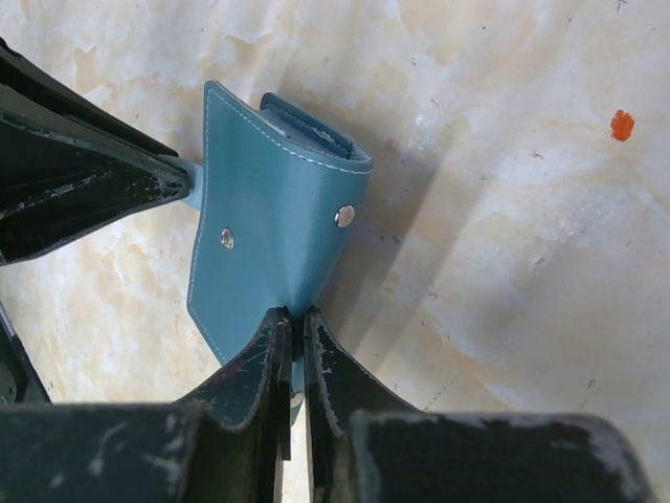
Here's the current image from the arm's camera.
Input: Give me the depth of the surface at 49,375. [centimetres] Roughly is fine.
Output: 34 cm.
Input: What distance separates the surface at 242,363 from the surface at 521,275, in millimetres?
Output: 83 mm.
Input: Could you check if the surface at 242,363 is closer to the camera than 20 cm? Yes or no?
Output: Yes.
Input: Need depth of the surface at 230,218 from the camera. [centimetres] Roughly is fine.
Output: 16 cm.
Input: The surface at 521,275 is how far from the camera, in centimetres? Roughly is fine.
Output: 13 cm.
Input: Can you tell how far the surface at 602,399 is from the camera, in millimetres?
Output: 121 mm.
